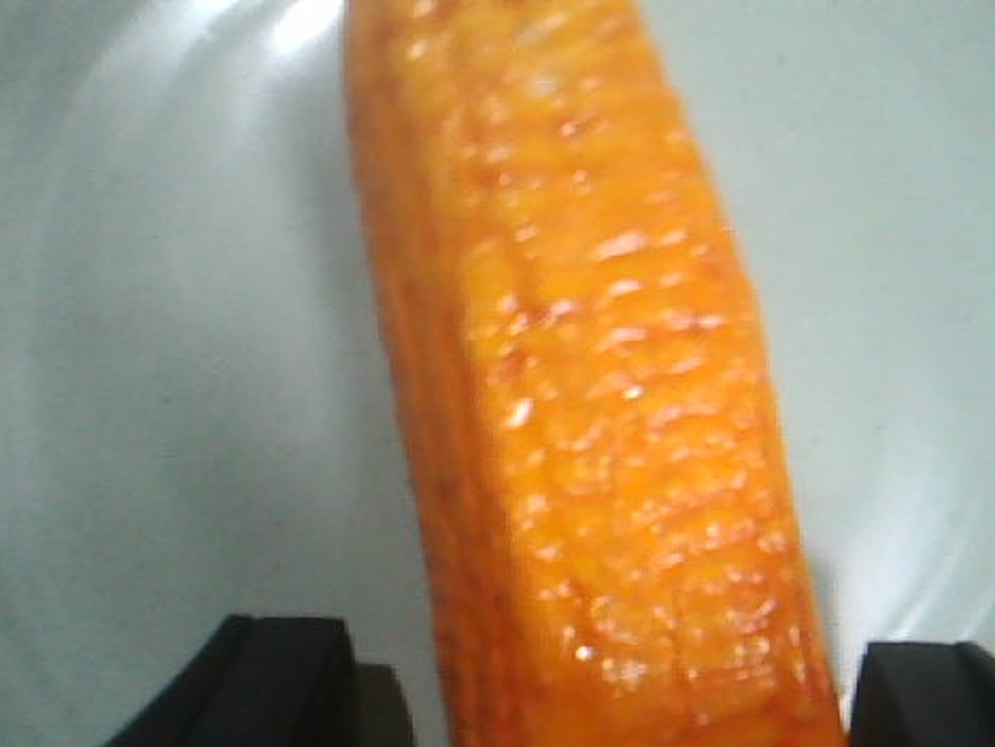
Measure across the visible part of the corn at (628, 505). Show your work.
True span ≈ 3.7 cm
Endpoints: (424, 539), (787, 479)
Span in pixels = sqrt((787 - 424)^2 + (539 - 479)^2) = 368 px
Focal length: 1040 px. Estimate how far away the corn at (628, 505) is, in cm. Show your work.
Distance from the camera = focal length * true span / span in pixels = 1040 * 3.7 / 368 = 10.5 cm
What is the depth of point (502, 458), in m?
0.099
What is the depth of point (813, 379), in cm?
14.3
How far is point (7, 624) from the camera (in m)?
0.126
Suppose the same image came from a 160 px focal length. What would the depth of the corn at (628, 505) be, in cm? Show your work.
Distance from the camera = focal length * true span / span in pixels = 160 * 3.7 / 368 = 1.6 cm
